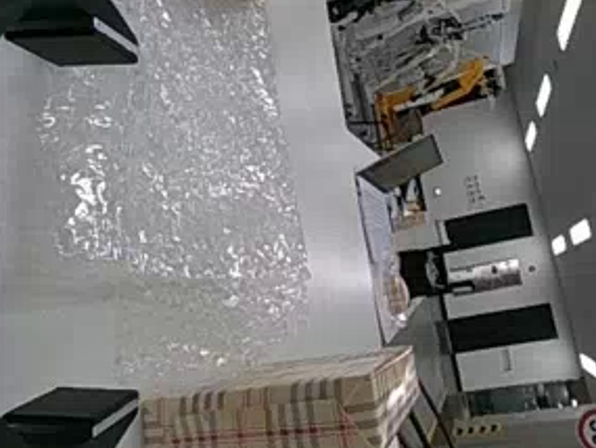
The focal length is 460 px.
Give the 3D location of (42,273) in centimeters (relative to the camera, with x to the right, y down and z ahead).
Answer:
(-8.9, 1.7, 17.2)

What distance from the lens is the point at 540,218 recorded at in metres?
6.058

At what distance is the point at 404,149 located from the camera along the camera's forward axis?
1.218 metres

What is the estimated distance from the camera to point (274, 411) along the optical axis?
17.5 centimetres

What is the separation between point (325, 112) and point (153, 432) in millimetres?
523

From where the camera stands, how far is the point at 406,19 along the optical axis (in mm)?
4665

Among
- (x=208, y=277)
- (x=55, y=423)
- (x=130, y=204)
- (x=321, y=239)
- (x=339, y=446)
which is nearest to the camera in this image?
(x=55, y=423)

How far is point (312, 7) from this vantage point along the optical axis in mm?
717

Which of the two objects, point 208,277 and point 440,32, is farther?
point 440,32

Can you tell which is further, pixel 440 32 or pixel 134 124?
pixel 440 32

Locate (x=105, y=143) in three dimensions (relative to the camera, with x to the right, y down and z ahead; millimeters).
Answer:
(-86, -37, 218)

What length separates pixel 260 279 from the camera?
326 mm

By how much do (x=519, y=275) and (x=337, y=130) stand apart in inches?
248.17

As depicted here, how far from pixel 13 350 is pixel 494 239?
6768mm

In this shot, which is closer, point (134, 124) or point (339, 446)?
point (339, 446)

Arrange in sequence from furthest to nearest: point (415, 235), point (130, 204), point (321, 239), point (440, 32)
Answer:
1. point (440, 32)
2. point (415, 235)
3. point (321, 239)
4. point (130, 204)

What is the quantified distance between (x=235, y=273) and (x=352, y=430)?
0.153 meters

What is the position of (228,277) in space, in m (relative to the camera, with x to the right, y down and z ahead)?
(-0.042, 0.033, 0.289)

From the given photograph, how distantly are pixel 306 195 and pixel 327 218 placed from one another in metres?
0.067

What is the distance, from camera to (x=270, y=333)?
325 millimetres

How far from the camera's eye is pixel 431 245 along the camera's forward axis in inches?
59.64

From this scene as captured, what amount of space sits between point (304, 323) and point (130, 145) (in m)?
0.217

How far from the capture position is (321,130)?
1.953 ft
